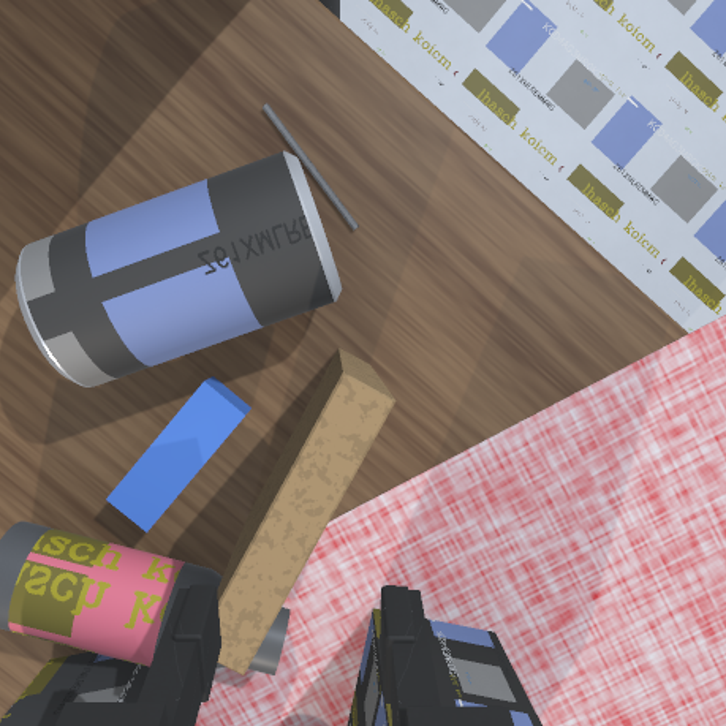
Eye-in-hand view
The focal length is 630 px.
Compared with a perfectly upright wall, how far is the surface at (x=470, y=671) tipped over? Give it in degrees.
0 deg
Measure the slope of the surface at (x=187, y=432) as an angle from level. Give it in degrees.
0 deg
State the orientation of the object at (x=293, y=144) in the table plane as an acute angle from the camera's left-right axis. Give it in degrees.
53 deg
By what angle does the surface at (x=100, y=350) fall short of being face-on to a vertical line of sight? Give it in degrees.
39 deg
